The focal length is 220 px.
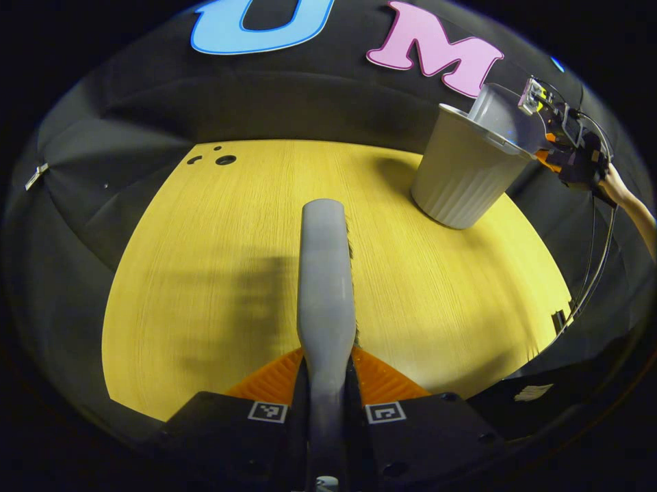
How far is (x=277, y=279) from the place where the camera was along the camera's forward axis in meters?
0.297

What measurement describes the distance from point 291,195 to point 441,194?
0.303 metres

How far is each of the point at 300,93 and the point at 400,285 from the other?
0.549 meters

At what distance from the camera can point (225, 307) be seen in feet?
0.841

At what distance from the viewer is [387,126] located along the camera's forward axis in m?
0.546

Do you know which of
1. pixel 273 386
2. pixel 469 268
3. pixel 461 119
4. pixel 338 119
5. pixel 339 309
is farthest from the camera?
pixel 338 119

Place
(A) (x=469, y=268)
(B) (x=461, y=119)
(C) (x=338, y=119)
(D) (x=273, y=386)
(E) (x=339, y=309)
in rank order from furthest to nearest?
1. (C) (x=338, y=119)
2. (A) (x=469, y=268)
3. (B) (x=461, y=119)
4. (E) (x=339, y=309)
5. (D) (x=273, y=386)

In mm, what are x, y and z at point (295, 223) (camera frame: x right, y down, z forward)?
(-56, -45, 373)

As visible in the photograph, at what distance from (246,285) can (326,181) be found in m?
0.310

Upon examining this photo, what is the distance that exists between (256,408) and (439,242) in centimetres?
42.8

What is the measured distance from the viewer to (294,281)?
0.986 feet

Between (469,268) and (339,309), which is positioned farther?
(469,268)

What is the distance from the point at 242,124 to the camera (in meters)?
0.489

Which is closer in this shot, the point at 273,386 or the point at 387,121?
the point at 273,386

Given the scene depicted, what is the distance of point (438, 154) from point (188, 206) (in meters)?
0.505

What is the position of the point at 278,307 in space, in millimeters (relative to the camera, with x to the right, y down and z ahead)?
(-66, 92, 270)

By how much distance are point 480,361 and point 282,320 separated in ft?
1.065

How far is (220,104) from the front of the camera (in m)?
0.398

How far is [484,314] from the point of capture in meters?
0.302

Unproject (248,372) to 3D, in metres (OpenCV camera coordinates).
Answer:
(-0.096, 0.169, 0.206)

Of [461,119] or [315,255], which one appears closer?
[315,255]

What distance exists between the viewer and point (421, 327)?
0.278 metres

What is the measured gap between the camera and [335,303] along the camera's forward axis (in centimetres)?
12.0
